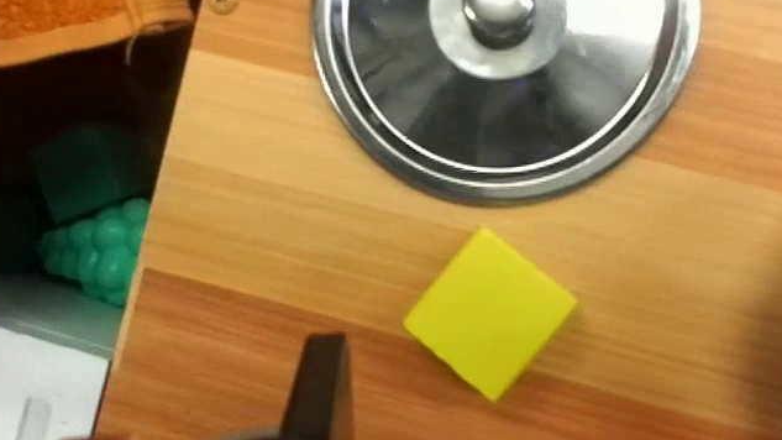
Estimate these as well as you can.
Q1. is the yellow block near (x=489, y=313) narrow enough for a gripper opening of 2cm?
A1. no

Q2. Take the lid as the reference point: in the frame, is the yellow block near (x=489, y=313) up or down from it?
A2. down

